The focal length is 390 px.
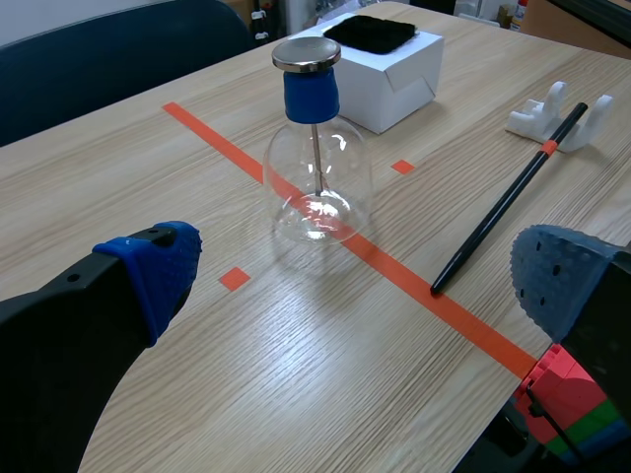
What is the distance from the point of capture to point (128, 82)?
1.913 feet

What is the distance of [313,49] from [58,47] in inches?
19.14

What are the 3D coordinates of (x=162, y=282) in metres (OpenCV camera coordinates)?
(-0.039, 0.010, 0.096)

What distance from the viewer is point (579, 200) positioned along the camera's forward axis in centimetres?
36.5

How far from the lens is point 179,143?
0.467 metres

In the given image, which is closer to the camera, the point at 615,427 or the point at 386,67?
the point at 615,427

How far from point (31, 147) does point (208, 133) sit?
22.1 cm

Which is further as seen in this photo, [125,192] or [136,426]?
[125,192]

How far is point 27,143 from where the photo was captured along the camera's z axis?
1.587ft

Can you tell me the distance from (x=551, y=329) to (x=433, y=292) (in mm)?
208

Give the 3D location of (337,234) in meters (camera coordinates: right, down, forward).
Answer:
(0.016, -0.008, 0.328)

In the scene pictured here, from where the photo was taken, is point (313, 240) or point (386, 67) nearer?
point (313, 240)

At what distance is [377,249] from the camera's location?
33.6 cm

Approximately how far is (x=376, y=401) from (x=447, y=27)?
26.55 inches

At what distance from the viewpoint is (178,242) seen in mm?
102

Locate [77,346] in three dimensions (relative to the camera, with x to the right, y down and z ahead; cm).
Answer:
(-4.5, 1.9, 7.1)

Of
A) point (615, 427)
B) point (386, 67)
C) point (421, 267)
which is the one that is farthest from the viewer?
point (386, 67)

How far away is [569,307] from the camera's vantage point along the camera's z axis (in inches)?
3.46

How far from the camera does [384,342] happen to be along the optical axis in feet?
0.906

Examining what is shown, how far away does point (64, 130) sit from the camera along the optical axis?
1.642 feet

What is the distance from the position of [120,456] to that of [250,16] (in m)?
2.132

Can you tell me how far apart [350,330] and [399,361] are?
4.1 centimetres

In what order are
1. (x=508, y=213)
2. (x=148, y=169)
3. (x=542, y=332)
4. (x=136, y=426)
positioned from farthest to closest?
(x=148, y=169), (x=508, y=213), (x=542, y=332), (x=136, y=426)
